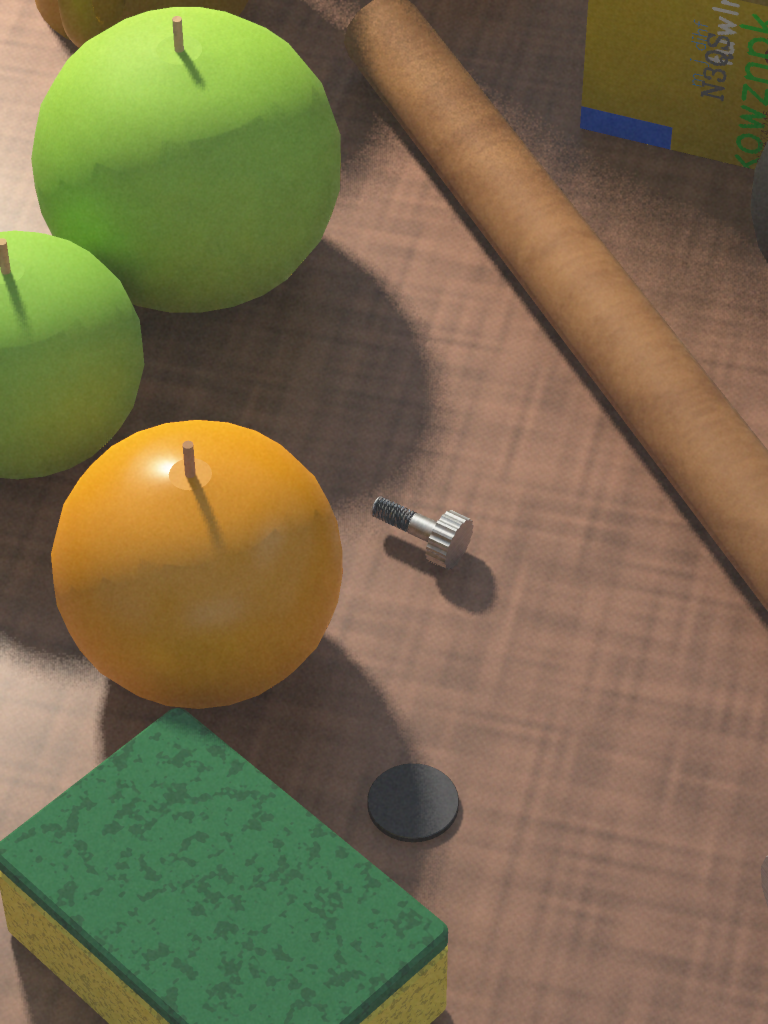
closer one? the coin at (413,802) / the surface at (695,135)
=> The coin at (413,802).
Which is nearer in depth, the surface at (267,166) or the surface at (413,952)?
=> The surface at (413,952).
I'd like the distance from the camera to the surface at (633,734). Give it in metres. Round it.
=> Approx. 0.68 meters.
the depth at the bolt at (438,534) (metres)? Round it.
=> Approx. 0.71 meters.
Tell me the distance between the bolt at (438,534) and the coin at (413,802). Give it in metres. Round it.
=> Approx. 0.08 meters.
